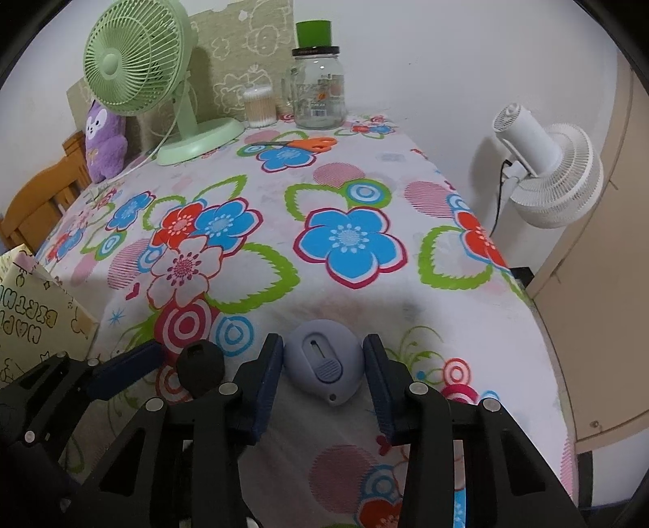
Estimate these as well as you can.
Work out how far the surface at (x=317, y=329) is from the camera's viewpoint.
~12.2 centimeters
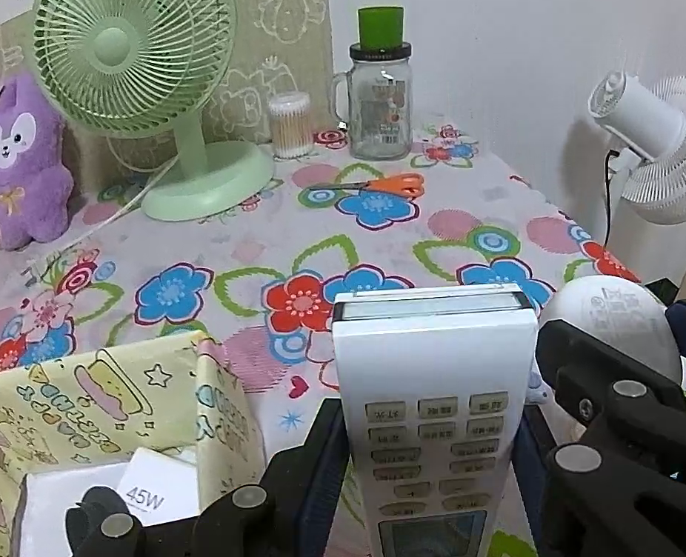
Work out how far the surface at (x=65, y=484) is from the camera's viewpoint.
~23.8 centimeters
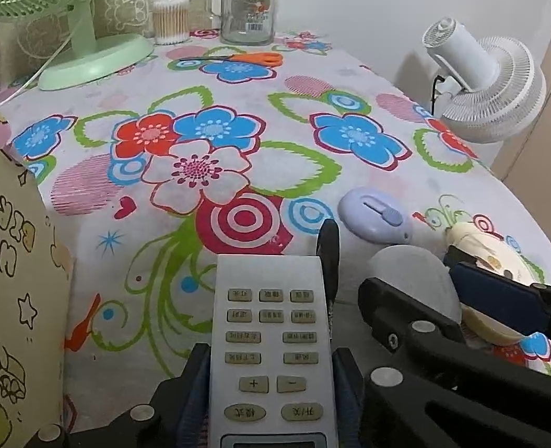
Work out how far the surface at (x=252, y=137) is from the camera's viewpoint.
~23.3 centimeters
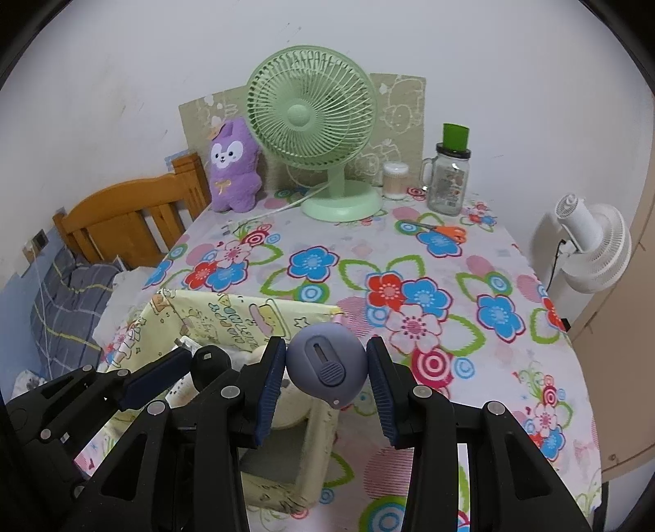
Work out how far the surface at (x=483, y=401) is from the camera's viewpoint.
~20.6 centimeters
